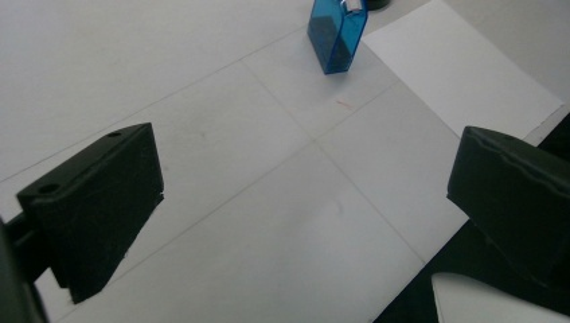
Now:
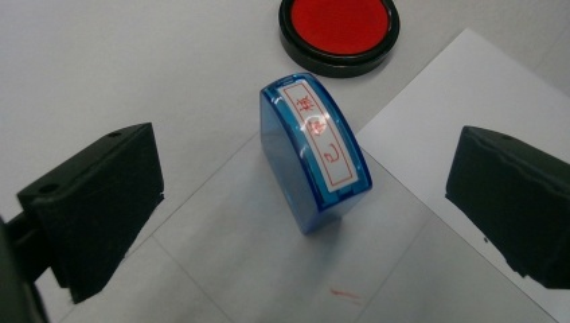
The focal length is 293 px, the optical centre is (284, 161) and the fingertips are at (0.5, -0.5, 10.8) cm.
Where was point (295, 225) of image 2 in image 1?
[320, 69]
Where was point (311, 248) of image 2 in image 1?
[328, 81]
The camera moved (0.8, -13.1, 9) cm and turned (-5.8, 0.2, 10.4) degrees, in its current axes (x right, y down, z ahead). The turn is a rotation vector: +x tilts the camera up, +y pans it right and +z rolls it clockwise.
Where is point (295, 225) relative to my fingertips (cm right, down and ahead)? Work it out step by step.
In image 1: (320, 69)
Lens distortion: small
Without the rotation = (320, 69) rotated by (5.8, -0.2, -10.4) degrees = (300, 30)
Shift in y = 30 - 225 = -195 px
Pixels from centre = 30 - 161 = -131 px
Depth = (focal length · move down - pixels from centre · move ahead) / shift = (293 · (-13.1) - (-131) · 9) / (-195) = (-3838.3 - (-1179)) / (-195) = -2659.3 / (-195) = 13.6 cm
Right of the camera = (x - centre x) · depth / focal length = (295 - 284) · 13.6 / 293 = 0.5 cm
Down from the camera = (y - centre y) · depth / focal length = (225 - 161) · 13.6 / 293 = 3.0 cm
From the fingertips = (right, down, depth) - fingertips = (0.5, 3.0, 13.6) - (0.5, -0.5, 10.8) = (0.0, 3.5, 2.8) cm
Between the fingers? no
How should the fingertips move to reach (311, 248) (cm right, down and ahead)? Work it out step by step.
In image 1: (328, 81)
Lens distortion: small
Without the rotation = (328, 81) rotated by (5.8, -0.2, -10.4) degrees = (310, 41)
Shift in y = 41 - 248 = -207 px
Pixels from centre = 41 - 161 = -120 px
Depth = (focal length · move down - pixels from centre · move ahead) / shift = (293 · (-13.1) - (-120) · 9) / (-207) = (-3838.3 - (-1080)) / (-207) = -2758.3 / (-207) = 13.3 cm
Right of the camera = (x - centre x) · depth / focal length = (311 - 284) · 13.3 / 293 = 1.2 cm
Down from the camera = (y - centre y) · depth / focal length = (248 - 161) · 13.3 / 293 = 3.9 cm
From the fingertips = (right, down, depth) - fingertips = (1.2, 3.9, 13.3) - (0.5, -0.5, 10.8) = (0.7, 4.4, 2.5) cm
Between the fingers? no
